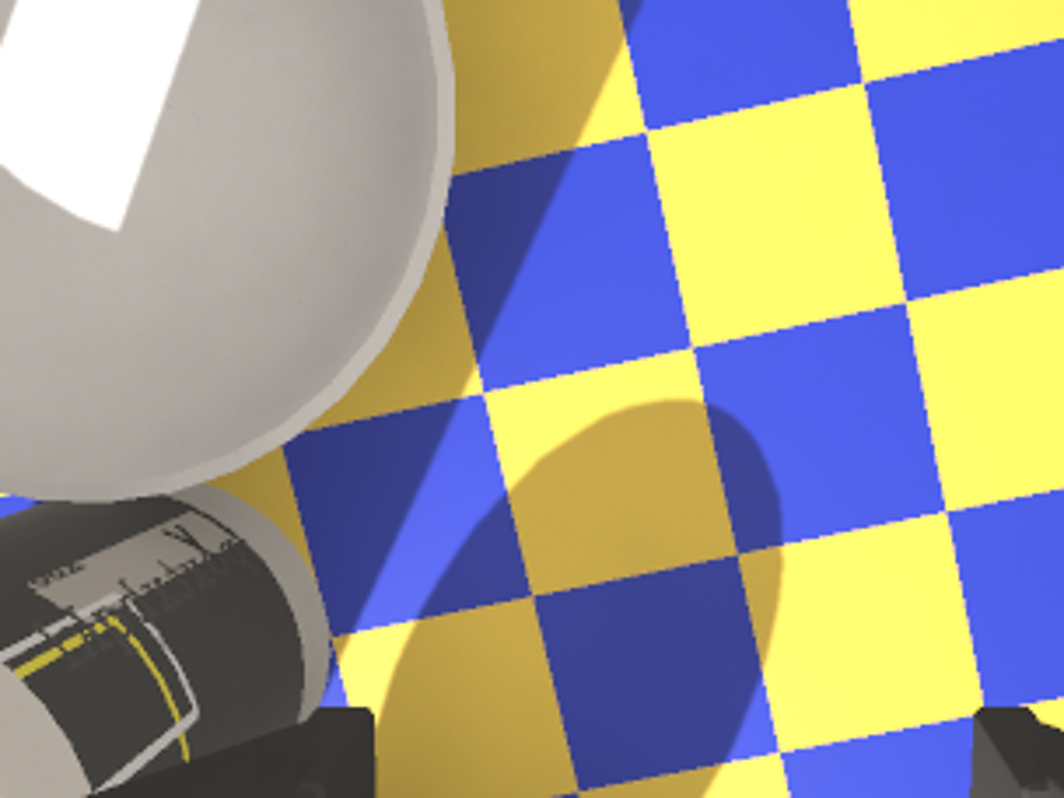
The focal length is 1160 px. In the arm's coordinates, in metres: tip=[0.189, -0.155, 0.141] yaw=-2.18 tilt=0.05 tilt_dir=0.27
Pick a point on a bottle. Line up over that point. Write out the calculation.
Bottle: pixel (36, 670)
Going straight down, the gripper lands at: (694, 537)
Gap right in the image ~ -0.084 m
Gap up in the image ~ 0.001 m
Image right, in the arm's axes = (cos(yaw), sin(yaw)) = (cos(-2.18), sin(-2.18)) = (-0.572, -0.820)
Image up, in the arm's axes = (-sin(yaw), cos(yaw)) = (0.820, -0.572)
Move = gap right * image right + gap up * image up = -0.084 * (-0.572, -0.820) + 0.001 * (0.820, -0.572) = (0.049, 0.068) m
Goal = tip + move = (0.189, -0.155) + (0.049, 0.068) = (0.238, -0.087) m
Distance to move = sqrt(0.049**2 + 0.068**2) = 0.084 m
Lined up before the move (within 0.02 m)? 0.084 >= 0.02, so no
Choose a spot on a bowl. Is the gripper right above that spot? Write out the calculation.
Bowl: pixel (96, 110)
Going straight down, the gripper lands at: (694, 537)
Gap right in the image ~ -0.114 m
Gap up in the image ~ 0.083 m
Image right, in the arm's axes = (cos(yaw), sin(yaw)) = (cos(-2.18), sin(-2.18)) = (-0.572, -0.820)
Image up, in the arm's axes = (-sin(yaw), cos(yaw)) = (0.820, -0.572)
Move = gap right * image right + gap up * image up = -0.114 * (-0.572, -0.820) + 0.083 * (0.820, -0.572) = (0.133, 0.046) m
Goal = tip + move = (0.189, -0.155) + (0.133, 0.046) = (0.322, -0.109) m
Distance to move = sqrt(0.133**2 + 0.046**2) = 0.141 m
Lined up (within 0.02 m)? 0.141 >= 0.02, so no
